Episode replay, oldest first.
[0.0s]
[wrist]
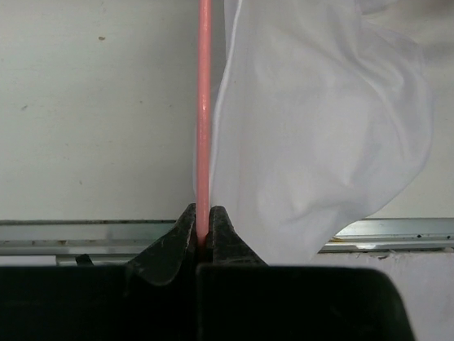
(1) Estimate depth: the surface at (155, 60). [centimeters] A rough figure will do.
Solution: 35 cm
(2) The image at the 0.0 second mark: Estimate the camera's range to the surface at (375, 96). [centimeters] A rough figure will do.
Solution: 35 cm
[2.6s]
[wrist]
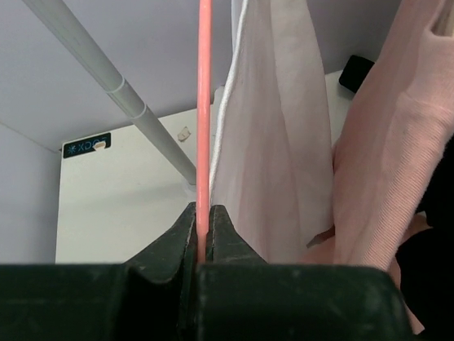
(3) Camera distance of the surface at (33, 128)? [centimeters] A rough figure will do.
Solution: 60 cm
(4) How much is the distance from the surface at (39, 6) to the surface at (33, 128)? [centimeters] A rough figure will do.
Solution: 47 cm
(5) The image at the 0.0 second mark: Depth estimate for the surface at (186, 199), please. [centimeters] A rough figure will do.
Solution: 38 cm
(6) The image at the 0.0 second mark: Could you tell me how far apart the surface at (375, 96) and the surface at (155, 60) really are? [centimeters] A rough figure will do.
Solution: 24 cm
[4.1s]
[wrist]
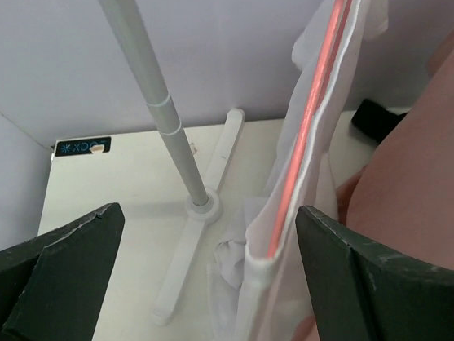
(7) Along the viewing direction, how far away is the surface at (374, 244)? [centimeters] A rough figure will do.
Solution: 10 cm
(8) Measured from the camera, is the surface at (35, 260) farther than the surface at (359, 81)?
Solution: No
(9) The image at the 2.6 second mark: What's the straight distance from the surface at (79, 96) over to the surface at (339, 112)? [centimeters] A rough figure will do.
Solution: 44 cm
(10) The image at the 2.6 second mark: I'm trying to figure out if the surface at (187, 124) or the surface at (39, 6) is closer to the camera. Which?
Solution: The surface at (39, 6)
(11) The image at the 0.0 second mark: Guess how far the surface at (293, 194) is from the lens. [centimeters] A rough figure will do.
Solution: 34 cm
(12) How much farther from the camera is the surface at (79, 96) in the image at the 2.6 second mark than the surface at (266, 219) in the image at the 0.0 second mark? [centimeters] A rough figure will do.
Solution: 21 cm
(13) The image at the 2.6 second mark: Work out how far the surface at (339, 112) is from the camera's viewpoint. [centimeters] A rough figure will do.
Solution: 54 cm
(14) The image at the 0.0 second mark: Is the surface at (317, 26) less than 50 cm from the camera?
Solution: Yes
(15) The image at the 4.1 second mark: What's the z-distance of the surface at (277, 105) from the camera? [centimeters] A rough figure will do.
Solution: 58 cm
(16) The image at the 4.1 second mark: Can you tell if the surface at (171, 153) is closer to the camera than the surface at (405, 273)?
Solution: No
